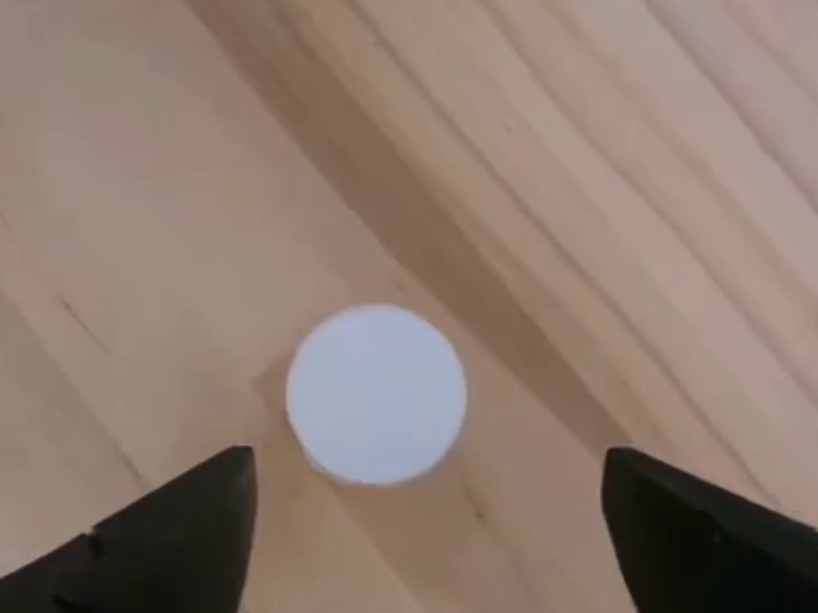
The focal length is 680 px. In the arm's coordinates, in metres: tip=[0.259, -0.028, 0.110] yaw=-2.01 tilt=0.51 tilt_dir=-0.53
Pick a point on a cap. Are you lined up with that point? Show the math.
Cap: at (377, 394)
Spot straight below the gripper: (408, 466)
Gap right in the picture ≈ -0.007 m
Gap up in the picture ≈ 0.018 m
Picture right, in the arm's axes = (cos(yaw), sin(yaw)) = (cos(-2.01), sin(-2.01)) = (-0.425, -0.905)
Picture up, in the arm's axes = (-sin(yaw), cos(yaw)) = (0.905, -0.425)
Move = gap right · picture right + gap up · picture up = -0.007 · (-0.425, -0.905) + 0.018 · (0.905, -0.425) = (0.019, -0.001) m
Target = tip + move = (0.259, -0.028) + (0.019, -0.001) = (0.278, -0.029) m
Length of the move = √(0.019² + (-0.001)²) = 0.019 m
Lined up (within 0.02 m)? 0.019 < 0.02, so yes
